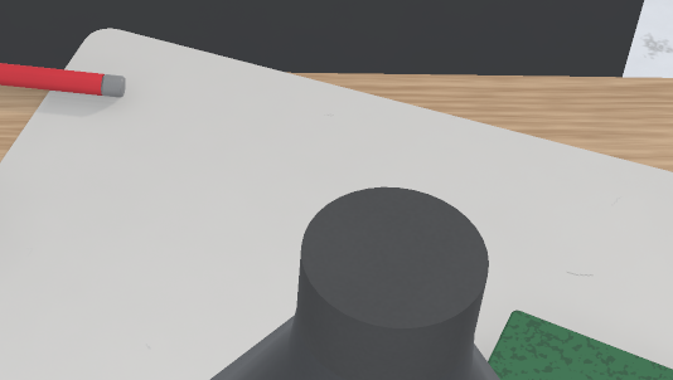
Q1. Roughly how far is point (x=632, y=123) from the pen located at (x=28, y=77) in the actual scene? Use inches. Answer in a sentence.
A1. From point (x=632, y=123) to the pen located at (x=28, y=77) it is 11.8 inches.

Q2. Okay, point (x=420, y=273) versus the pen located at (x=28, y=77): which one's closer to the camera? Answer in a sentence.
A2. Between point (x=420, y=273) and the pen located at (x=28, y=77), the one closer to the camera is point (x=420, y=273).

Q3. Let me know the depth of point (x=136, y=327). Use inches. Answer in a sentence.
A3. Point (x=136, y=327) sits 23.8 inches from the camera.

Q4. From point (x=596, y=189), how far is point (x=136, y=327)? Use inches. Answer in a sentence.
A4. A string stretched from point (x=596, y=189) to point (x=136, y=327) would measure 9.0 inches.

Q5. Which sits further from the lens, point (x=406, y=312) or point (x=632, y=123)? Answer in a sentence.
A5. Seen from the camera, of point (x=632, y=123) and point (x=406, y=312) the further one is point (x=632, y=123).

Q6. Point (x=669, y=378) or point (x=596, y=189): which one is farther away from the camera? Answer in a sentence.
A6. Comparing point (x=596, y=189) and point (x=669, y=378), the more distant object is point (x=596, y=189).

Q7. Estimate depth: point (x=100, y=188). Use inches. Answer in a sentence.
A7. Judging by eye, point (x=100, y=188) is 25.9 inches from the camera.

